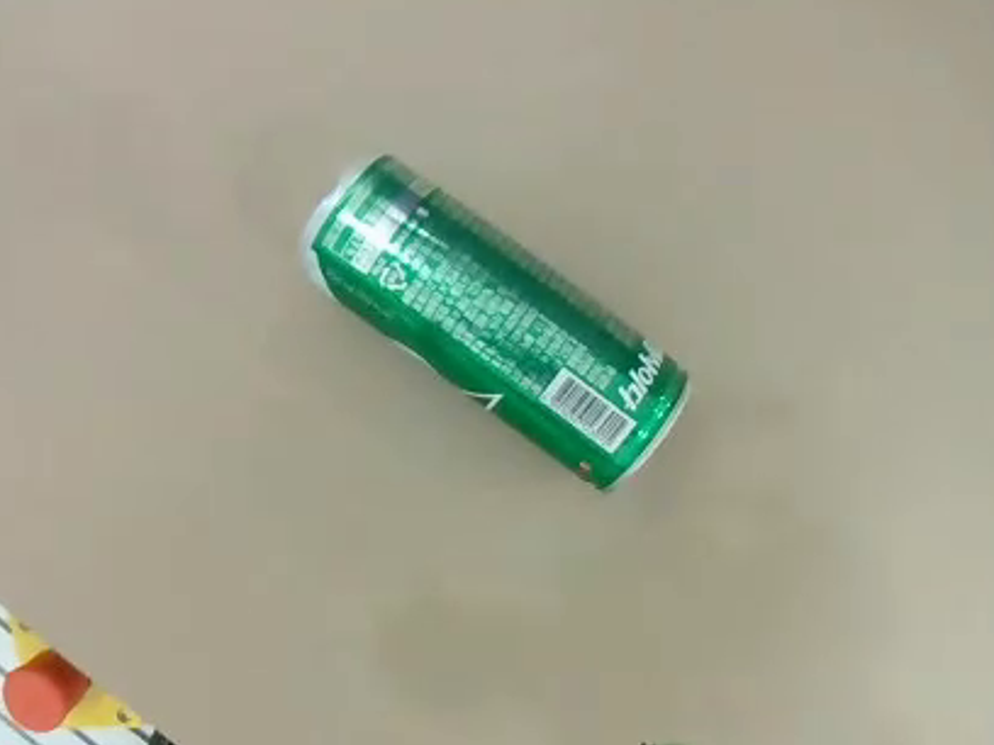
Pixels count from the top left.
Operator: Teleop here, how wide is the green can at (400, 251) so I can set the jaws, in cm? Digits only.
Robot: 5.0
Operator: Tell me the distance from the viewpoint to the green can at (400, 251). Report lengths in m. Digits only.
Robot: 0.272
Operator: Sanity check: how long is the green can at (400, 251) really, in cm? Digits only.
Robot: 13.4
